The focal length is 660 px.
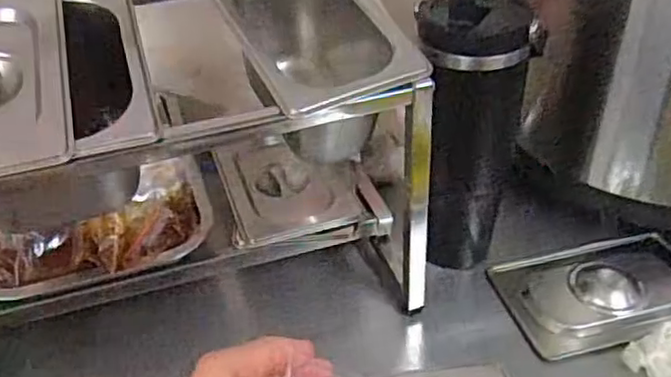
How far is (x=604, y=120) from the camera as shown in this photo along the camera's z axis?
0.682 metres

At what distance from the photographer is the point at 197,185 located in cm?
59.0

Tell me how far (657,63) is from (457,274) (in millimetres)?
270

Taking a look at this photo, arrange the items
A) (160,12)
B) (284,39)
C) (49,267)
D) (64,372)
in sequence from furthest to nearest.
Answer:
1. (160,12)
2. (64,372)
3. (284,39)
4. (49,267)

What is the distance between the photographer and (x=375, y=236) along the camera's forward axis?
62.4 cm

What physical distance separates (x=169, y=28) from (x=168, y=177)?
27.4cm

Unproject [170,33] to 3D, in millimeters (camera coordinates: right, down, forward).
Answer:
(-197, -184, 783)

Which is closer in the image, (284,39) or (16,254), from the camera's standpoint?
(16,254)

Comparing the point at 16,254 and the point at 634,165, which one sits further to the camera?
the point at 634,165

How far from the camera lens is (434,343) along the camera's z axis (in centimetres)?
66.6

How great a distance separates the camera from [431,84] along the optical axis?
1.495 ft

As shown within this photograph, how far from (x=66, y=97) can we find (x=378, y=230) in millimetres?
310

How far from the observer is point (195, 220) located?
57.3 cm

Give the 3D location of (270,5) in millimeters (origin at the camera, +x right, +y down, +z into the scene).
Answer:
(-56, -154, 560)

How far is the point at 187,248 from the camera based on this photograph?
1.817 feet

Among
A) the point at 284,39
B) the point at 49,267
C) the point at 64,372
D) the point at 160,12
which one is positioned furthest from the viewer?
the point at 160,12

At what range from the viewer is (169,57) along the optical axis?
2.597 feet

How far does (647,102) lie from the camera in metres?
0.647

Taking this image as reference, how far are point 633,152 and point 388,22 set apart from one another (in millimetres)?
324

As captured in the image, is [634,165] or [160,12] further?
[160,12]

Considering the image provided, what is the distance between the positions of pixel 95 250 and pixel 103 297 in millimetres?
66

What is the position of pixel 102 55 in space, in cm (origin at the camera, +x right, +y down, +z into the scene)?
(-18.9, -10.7, 53.1)

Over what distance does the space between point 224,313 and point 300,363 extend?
0.437 m
